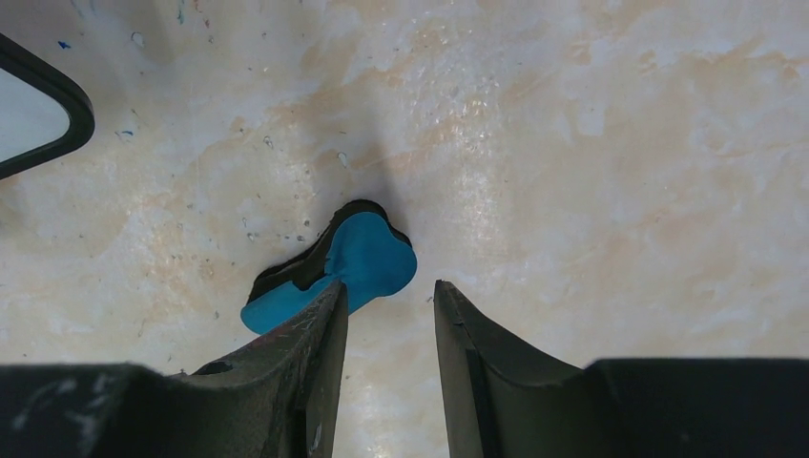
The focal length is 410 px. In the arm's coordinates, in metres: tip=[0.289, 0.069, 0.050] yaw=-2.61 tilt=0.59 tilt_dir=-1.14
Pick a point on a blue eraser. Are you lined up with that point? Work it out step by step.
Blue eraser: pixel (368, 258)
Spot straight below the gripper: (391, 266)
Error right in the picture ≈ -0.009 m
Error up in the picture ≈ 0.004 m
Picture right, in the arm's axes = (cos(yaw), sin(yaw)) = (cos(-2.61), sin(-2.61)) = (-0.862, -0.507)
Picture up, in the arm's axes = (-sin(yaw), cos(yaw)) = (0.507, -0.862)
Move = error right × picture right + error up × picture up = -0.009 × (-0.862, -0.507) + 0.004 × (0.507, -0.862) = (0.010, 0.001) m
Target = tip + move = (0.289, 0.069) + (0.010, 0.001) = (0.299, 0.070) m
Distance to move = √(0.010² + 0.001²) = 0.010 m
Lined up (within 0.02 m)? 0.010 < 0.02, so yes
